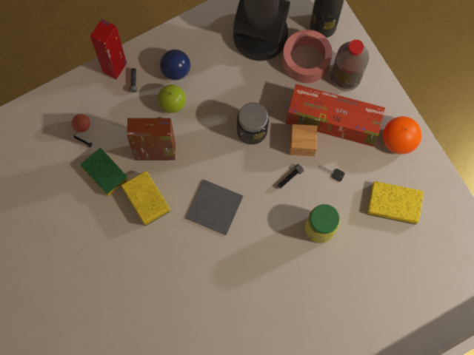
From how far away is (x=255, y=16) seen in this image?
1806 millimetres

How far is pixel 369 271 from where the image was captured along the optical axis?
189.0 cm

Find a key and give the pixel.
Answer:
(335, 173)

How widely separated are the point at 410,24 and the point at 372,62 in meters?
1.11

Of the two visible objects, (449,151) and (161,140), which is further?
(449,151)

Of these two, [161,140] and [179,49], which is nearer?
[161,140]

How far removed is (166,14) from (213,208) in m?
1.31

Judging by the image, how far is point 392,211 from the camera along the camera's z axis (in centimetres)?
189.6

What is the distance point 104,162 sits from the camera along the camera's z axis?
1920 mm

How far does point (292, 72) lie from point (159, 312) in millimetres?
582

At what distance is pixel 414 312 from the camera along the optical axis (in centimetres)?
186.8

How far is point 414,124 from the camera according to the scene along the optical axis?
1.90 metres

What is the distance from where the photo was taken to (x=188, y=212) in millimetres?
1914

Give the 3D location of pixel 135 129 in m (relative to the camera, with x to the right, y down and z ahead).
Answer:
(-0.199, -0.093, 1.789)

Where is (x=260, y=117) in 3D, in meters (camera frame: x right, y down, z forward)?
(0.048, -0.123, 1.872)

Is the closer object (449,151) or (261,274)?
(261,274)

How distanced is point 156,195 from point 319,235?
34.6 centimetres

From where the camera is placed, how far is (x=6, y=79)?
2990mm

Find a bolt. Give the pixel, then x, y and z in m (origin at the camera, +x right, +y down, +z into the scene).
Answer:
(133, 80), at (-0.223, -0.209, 1.980)
